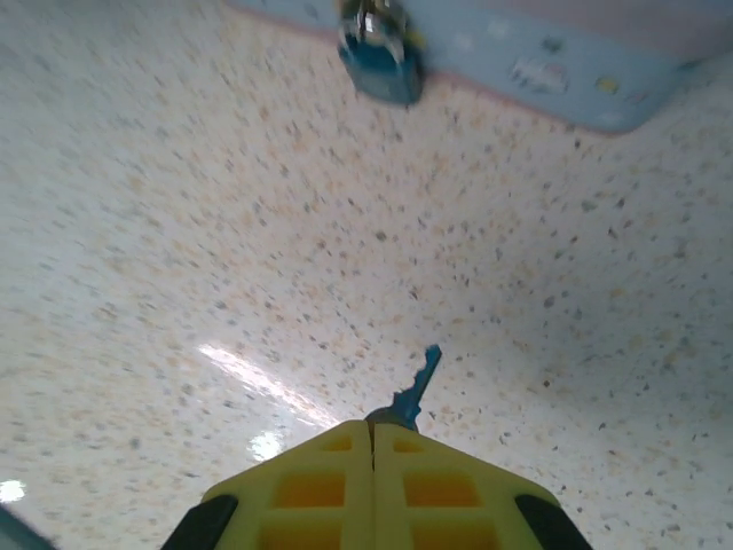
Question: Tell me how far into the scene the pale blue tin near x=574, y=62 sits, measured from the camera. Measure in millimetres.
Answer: 109 mm

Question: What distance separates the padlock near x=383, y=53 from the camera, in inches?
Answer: 5 in

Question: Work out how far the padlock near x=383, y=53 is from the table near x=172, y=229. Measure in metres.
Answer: 0.11 m

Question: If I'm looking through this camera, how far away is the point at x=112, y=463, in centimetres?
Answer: 19 cm

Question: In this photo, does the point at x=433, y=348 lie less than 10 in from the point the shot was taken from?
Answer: yes

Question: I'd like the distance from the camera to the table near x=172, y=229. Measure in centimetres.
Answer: 19 cm

